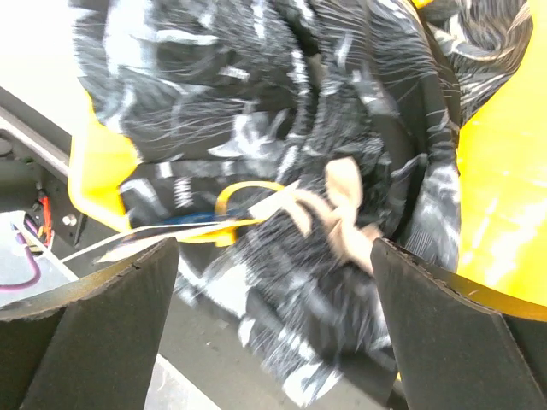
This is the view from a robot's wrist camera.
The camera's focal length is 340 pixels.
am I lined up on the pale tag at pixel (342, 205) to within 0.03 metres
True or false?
False
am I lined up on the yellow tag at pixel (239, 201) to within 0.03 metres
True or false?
False
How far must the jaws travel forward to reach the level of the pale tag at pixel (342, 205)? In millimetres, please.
40 millimetres
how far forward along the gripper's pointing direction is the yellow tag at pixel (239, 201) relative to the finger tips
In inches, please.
2.4 inches
